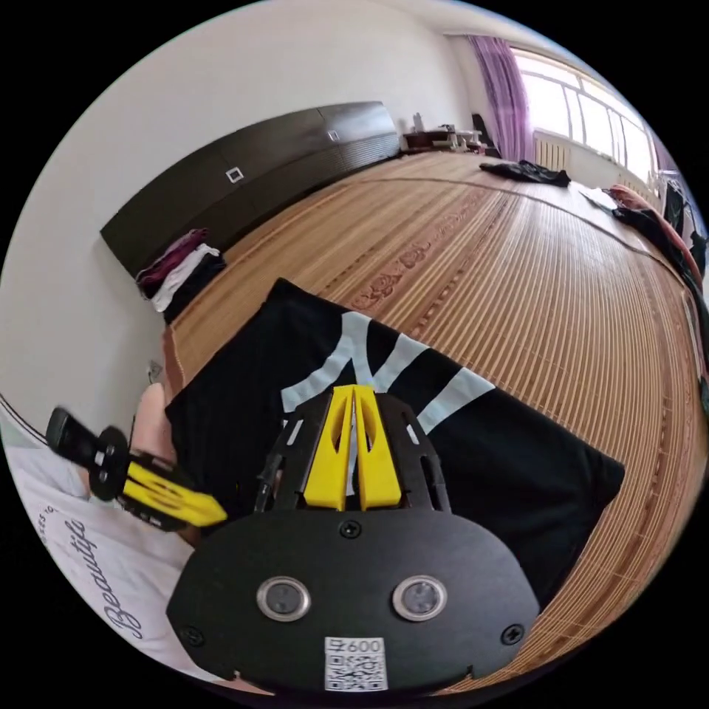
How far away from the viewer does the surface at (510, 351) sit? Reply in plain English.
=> Measured from the camera, the surface at (510, 351) is 0.332m away.
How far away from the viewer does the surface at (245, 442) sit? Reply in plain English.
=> Measured from the camera, the surface at (245, 442) is 0.385m away.
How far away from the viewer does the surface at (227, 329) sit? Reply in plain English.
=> Measured from the camera, the surface at (227, 329) is 0.628m away.
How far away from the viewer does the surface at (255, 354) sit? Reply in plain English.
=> Measured from the camera, the surface at (255, 354) is 0.511m away.
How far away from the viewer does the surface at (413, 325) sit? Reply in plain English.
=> Measured from the camera, the surface at (413, 325) is 0.428m away.
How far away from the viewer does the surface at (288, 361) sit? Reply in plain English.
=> Measured from the camera, the surface at (288, 361) is 0.461m away.
